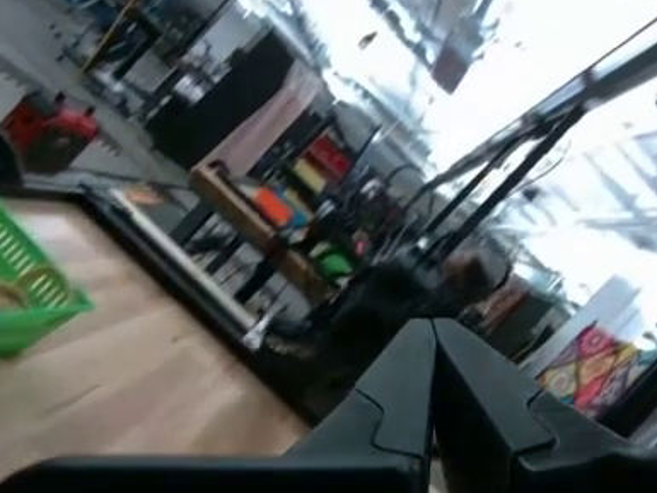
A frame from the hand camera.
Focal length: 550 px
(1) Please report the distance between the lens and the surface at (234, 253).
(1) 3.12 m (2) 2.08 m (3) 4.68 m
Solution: 1
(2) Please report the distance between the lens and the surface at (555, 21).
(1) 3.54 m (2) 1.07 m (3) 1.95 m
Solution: 1
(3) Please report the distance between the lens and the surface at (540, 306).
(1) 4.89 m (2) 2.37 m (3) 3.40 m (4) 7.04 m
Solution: 1
